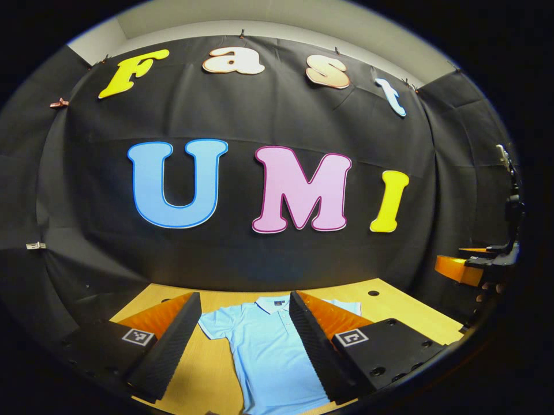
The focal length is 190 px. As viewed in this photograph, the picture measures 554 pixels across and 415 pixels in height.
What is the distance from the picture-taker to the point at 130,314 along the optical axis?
0.366 meters

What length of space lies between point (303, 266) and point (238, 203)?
1.222 feet

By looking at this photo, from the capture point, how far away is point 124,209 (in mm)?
477

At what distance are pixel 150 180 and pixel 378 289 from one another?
1060mm

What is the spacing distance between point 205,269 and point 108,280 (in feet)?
1.462

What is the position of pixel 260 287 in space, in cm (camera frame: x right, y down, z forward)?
(-5.8, 36.7, 69.4)

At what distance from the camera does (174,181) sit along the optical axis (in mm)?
510

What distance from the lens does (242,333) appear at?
0.418 metres

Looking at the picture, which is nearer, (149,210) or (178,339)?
(178,339)

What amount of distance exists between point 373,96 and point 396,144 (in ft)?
0.904

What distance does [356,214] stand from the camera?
0.685 meters

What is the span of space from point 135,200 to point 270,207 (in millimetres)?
449

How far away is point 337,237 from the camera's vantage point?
2.250 feet

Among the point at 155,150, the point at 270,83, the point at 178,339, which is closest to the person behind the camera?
the point at 178,339

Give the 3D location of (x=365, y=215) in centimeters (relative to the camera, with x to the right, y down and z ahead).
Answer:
(36.0, 3.6, 69.5)

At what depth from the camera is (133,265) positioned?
1.786 feet

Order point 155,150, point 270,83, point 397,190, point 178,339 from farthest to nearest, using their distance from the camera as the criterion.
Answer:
point 397,190 > point 270,83 > point 155,150 > point 178,339

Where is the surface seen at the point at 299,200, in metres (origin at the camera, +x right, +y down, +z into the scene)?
(0.076, -0.025, 0.620)

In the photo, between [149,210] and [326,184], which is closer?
[149,210]

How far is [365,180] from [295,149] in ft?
1.011

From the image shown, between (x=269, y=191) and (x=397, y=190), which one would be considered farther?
(x=397, y=190)

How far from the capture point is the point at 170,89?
46.5 centimetres

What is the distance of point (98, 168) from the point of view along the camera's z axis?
42.8cm
